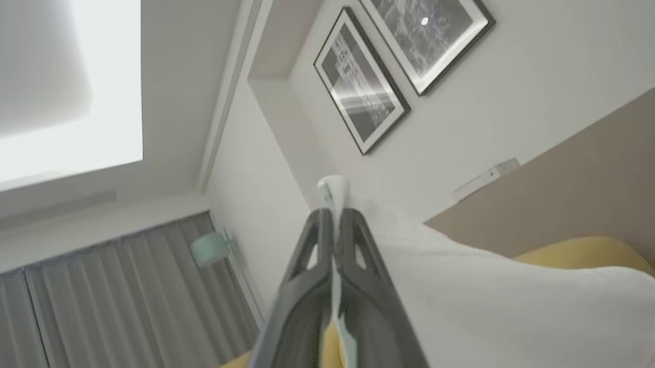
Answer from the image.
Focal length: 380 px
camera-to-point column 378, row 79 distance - 5.7 feet
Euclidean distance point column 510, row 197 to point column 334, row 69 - 3.9 feet
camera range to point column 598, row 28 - 3.4 feet
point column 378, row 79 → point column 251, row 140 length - 3.4 feet
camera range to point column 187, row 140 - 9.6 feet
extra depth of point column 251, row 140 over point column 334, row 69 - 1.6 feet
